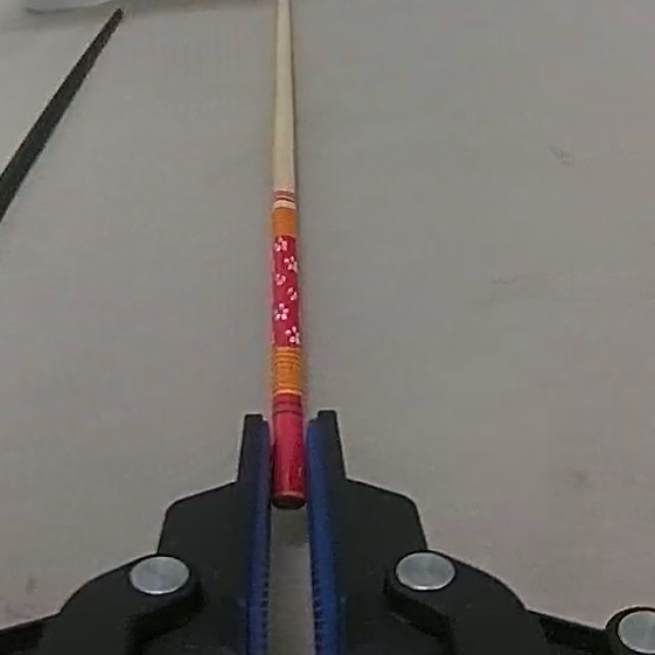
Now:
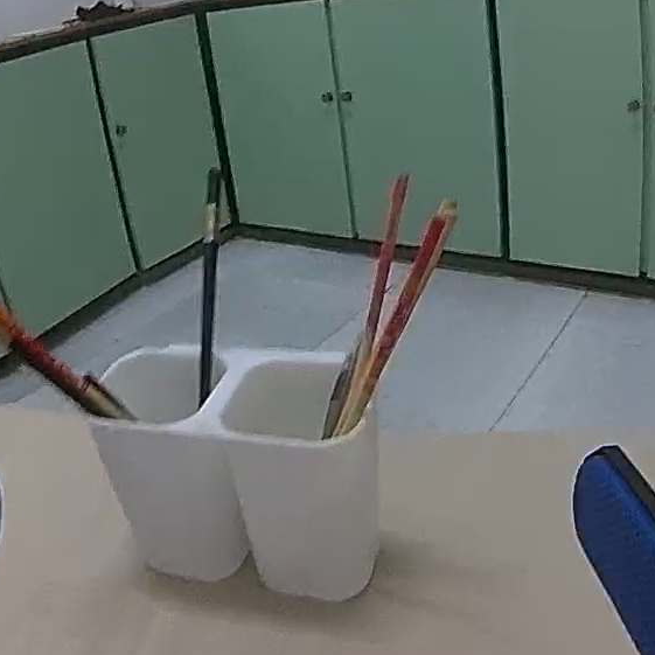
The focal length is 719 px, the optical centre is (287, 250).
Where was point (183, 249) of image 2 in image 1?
out of view
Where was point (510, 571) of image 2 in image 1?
out of view
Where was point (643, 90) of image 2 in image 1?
out of view
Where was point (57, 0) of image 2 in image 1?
out of view
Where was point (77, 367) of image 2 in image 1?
out of view
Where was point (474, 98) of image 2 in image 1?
out of view
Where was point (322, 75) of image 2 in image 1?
out of view
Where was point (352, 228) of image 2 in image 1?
out of view
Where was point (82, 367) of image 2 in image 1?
out of view
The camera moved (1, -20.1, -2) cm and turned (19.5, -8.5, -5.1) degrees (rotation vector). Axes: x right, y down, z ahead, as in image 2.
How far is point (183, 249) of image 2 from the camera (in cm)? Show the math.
In image 1: out of view, so can't triangulate
Estimated depth ≈ 219.9 cm
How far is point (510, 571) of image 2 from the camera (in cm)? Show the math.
In image 1: out of view, so can't triangulate
Estimated depth ≈ 35.7 cm
